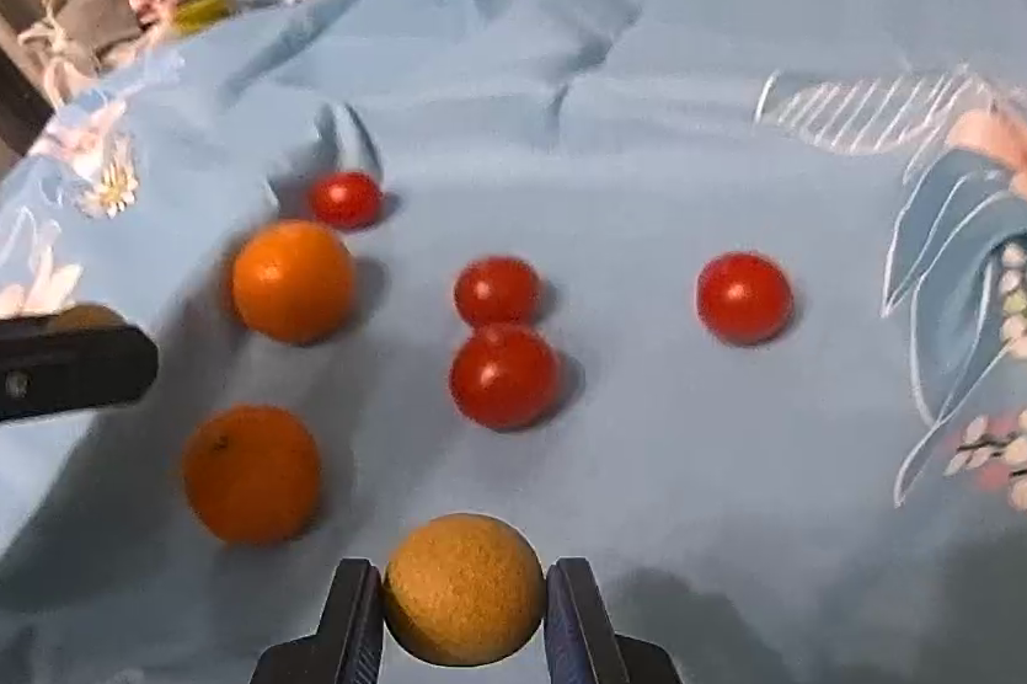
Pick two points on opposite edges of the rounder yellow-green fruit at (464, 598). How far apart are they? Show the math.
True size ≈ 2.4 cm
Opposite edges: (464, 514), (464, 666)
Apparent size = 666 - 514 = 152 px
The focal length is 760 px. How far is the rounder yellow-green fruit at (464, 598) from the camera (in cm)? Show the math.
Depth = focal length · true size / apparent size = 760 · 2.4 / 152 = 12.0 cm
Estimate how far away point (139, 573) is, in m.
0.221
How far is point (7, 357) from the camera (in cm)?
13.3
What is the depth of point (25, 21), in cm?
123.0
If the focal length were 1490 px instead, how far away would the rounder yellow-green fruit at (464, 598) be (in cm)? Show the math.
Depth = focal length · true size / apparent size = 1490 · 2.4 / 152 = 23.5 cm
